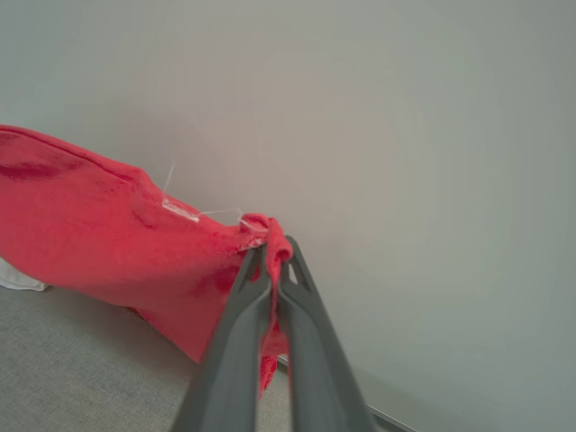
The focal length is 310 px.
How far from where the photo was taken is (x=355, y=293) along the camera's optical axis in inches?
16.23

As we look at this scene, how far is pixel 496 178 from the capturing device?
0.922ft

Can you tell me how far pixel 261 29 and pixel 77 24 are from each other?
235 millimetres

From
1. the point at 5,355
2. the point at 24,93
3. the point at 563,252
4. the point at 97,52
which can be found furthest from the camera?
the point at 24,93

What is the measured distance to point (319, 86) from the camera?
28.5 centimetres

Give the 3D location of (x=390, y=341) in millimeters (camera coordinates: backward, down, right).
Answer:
(-439, 176, 142)

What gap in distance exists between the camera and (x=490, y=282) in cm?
33.8

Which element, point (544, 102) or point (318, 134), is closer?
point (544, 102)

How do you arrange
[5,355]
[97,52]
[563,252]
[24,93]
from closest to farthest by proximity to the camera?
[5,355]
[563,252]
[97,52]
[24,93]

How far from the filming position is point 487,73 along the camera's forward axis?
0.242m

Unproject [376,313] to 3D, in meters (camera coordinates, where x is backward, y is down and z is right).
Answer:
(-0.418, 0.131, 0.116)

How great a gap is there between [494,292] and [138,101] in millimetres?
462

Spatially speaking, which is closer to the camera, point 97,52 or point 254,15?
point 254,15

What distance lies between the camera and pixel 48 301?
28.4cm

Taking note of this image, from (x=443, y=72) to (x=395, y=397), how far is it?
483 mm

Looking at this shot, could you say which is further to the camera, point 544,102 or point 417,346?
point 417,346

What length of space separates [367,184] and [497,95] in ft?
0.417

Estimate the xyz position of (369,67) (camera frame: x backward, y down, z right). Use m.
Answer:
(-0.264, -0.126, 0.069)

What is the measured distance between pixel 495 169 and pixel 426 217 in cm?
7.4

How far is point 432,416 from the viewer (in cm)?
50.2

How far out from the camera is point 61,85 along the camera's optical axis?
1.278 feet

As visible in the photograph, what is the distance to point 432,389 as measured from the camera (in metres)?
0.467

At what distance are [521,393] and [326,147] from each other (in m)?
0.414
